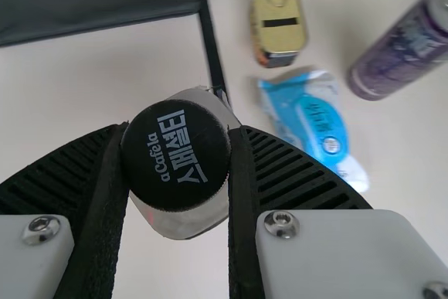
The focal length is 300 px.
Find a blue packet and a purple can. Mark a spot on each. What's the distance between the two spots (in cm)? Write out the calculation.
Blue packet: at (317, 122), depth ~ 30.4 cm
Purple can: at (402, 47), depth ~ 27.3 cm
Difference in the image plane ~ 9.6 cm
Depth difference = 30.4 - 27.3 = 3.1 cm
Straight-line distance = sqrt(difference in the image plane**2 + depth difference**2) = sqrt(9.6**2 + 3.1**2) = 10.1 cm
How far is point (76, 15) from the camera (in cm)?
39.1
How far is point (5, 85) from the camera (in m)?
0.40
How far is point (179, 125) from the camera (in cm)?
10.0
